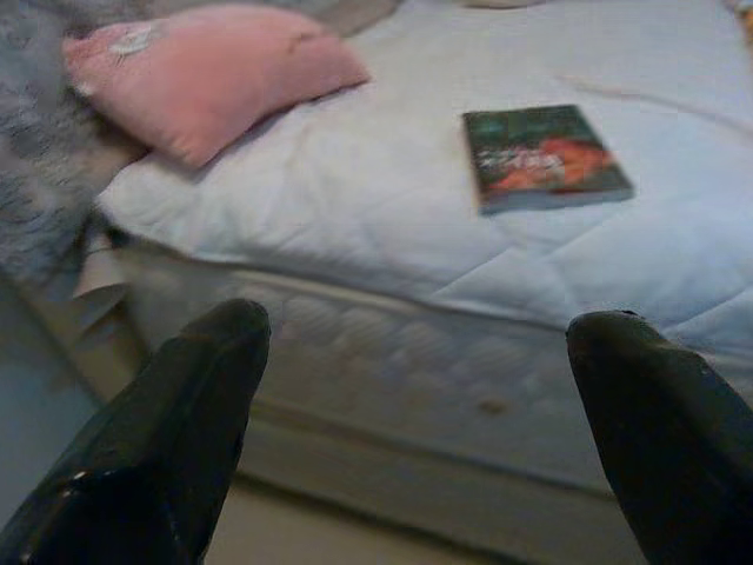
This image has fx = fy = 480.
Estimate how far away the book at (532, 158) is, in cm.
50.4
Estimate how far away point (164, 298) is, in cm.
62.2
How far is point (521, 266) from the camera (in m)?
0.436
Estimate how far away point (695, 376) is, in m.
0.070
